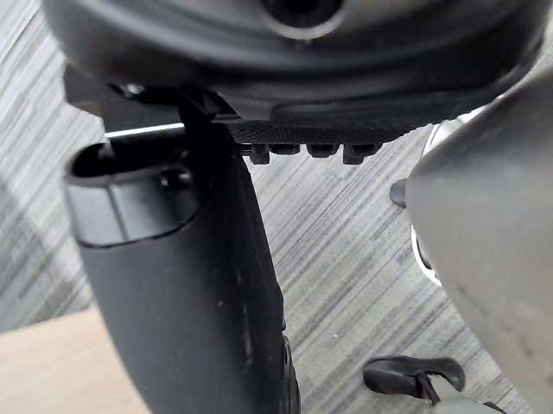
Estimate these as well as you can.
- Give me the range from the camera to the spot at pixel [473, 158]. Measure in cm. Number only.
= 7.5
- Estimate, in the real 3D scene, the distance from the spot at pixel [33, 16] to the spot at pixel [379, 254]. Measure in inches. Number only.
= 56.6
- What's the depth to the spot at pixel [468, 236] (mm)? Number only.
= 79
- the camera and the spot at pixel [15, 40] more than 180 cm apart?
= No
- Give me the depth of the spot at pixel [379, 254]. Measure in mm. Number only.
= 548
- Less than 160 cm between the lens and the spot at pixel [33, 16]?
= Yes
